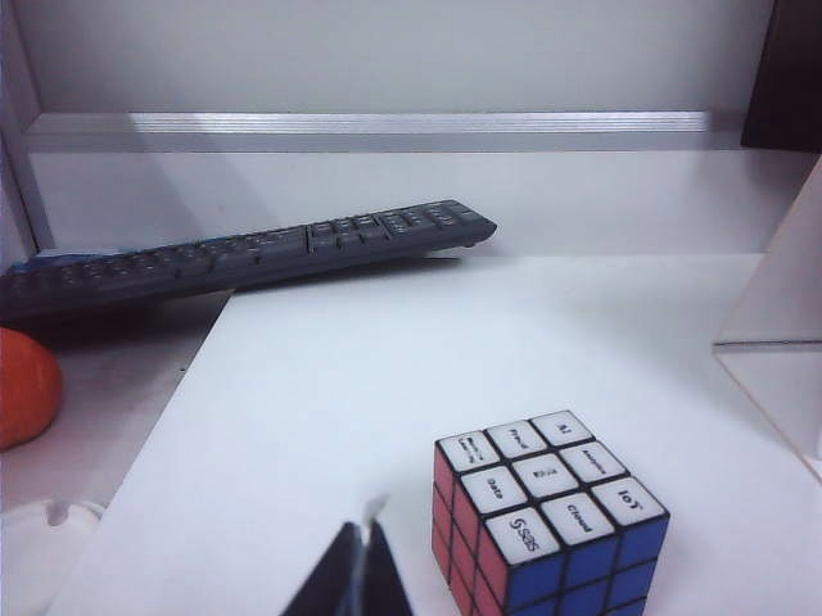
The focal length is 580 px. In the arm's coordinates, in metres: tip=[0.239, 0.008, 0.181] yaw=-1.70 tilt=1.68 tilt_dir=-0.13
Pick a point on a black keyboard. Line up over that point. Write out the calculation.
Black keyboard: at (245, 250)
Spot straight below the gripper: below the picture
Error right in the picture ≈ -0.138 m
Error up in the picture ≈ 0.383 m
Picture right, in the arm's axes = (cos(yaw), sin(yaw)) = (cos(-1.70), sin(-1.70)) = (-0.129, -0.992)
Picture up, in the arm's axes = (-sin(yaw), cos(yaw)) = (0.992, -0.129)
Move = error right × picture right + error up × picture up = -0.138 × (-0.129, -0.992) + 0.383 × (0.992, -0.129) = (0.398, 0.087) m
Goal = tip + move = (0.239, 0.008) + (0.398, 0.087) = (0.637, 0.095) m
Length of the move = √(0.398² + 0.087²) = 0.407 m
Lined up before the move (within 0.02 m)? 0.407 ≥ 0.02, so no
